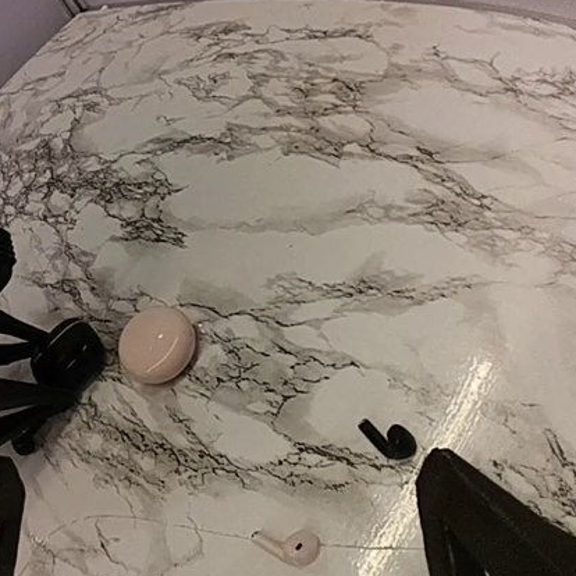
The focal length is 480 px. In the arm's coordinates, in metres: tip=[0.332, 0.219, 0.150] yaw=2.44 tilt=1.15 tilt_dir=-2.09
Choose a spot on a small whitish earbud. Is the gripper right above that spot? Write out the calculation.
Small whitish earbud: at (299, 548)
Spot straight below the gripper: (334, 524)
Error right in the image ≈ -0.017 m
Error up in the image ≈ -0.011 m
Image right, in the arm's axes = (cos(yaw), sin(yaw)) = (cos(2.44), sin(2.44)) = (-0.764, 0.645)
Image up, in the arm's axes = (-sin(yaw), cos(yaw)) = (-0.645, -0.764)
Move = error right × image right + error up × image up = -0.017 × (-0.764, 0.645) + (-0.011) × (-0.645, -0.764) = (0.020, -0.003) m
Target = tip + move = (0.332, 0.219) + (0.020, -0.003) = (0.352, 0.216) m
Distance to move = √(0.020² + (-0.003)²) = 0.02022 m
Lined up (within 0.02 m)? 0.02022 ≥ 0.02, so no
